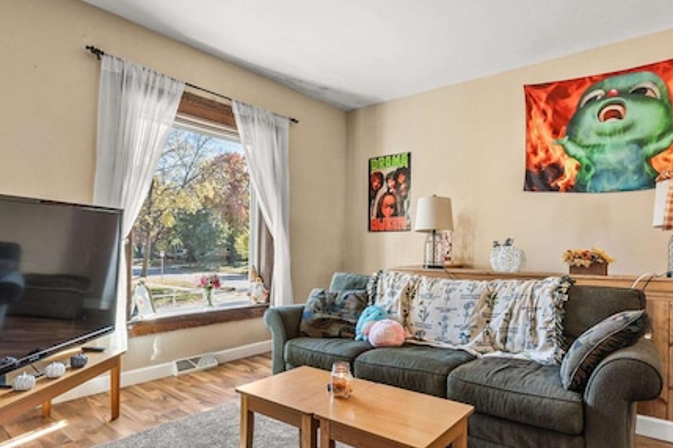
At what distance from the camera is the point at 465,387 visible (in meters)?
2.02

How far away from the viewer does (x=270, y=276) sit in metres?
4.14

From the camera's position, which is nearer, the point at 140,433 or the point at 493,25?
the point at 140,433

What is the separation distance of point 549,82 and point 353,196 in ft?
7.39

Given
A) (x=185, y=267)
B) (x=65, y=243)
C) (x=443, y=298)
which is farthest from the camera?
(x=185, y=267)

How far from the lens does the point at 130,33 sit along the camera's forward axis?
3.19 m

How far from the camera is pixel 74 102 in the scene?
288 centimetres

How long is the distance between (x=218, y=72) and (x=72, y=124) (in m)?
1.31

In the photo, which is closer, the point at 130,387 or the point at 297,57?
the point at 130,387

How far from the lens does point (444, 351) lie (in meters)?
2.45

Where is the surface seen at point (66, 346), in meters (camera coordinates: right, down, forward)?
(-1.50, 0.70, 2.29)

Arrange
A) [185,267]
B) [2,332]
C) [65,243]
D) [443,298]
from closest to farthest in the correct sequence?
[2,332], [65,243], [443,298], [185,267]

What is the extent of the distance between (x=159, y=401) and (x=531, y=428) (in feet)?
7.67

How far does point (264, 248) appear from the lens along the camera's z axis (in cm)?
412

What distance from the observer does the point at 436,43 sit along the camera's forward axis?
10.8 ft

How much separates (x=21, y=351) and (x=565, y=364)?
8.57 feet

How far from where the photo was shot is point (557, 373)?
6.59ft

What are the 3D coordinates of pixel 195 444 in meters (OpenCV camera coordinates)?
(-0.76, 1.19, 2.15)

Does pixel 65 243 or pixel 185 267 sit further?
pixel 185 267

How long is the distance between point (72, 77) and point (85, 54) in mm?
204

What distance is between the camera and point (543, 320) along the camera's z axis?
7.73ft

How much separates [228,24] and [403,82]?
68.1 inches

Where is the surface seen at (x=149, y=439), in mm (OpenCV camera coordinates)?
(-1019, 1190, 2202)
